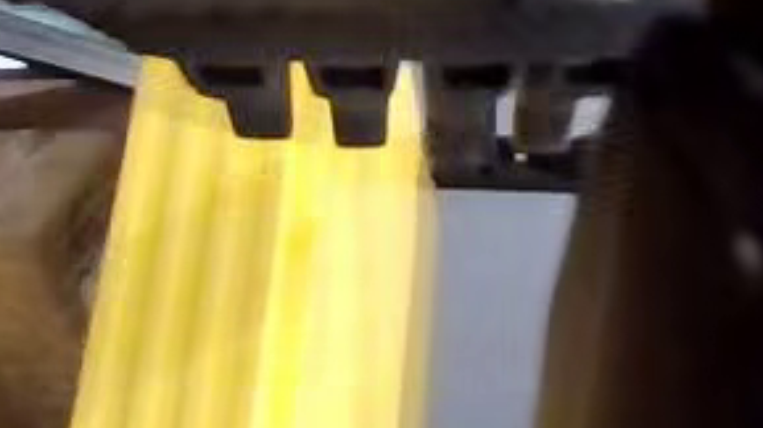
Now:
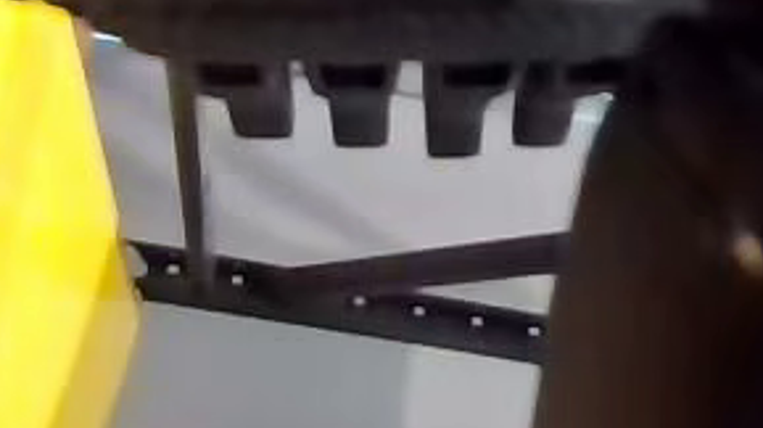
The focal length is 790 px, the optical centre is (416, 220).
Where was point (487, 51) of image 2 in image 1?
on the gripper
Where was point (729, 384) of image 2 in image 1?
on the gripper
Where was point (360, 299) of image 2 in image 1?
hidden
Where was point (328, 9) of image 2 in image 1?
on the gripper
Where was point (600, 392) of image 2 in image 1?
on the gripper
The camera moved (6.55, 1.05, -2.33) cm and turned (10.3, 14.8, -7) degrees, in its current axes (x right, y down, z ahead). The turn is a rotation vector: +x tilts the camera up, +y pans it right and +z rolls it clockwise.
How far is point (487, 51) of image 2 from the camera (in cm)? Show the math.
Same point in image 1: it moves with the camera, so can't triangulate
Estimated depth ≈ 7.1 cm
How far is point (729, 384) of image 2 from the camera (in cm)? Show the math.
Same point in image 1: it moves with the camera, so can't triangulate
Estimated depth ≈ 5.1 cm
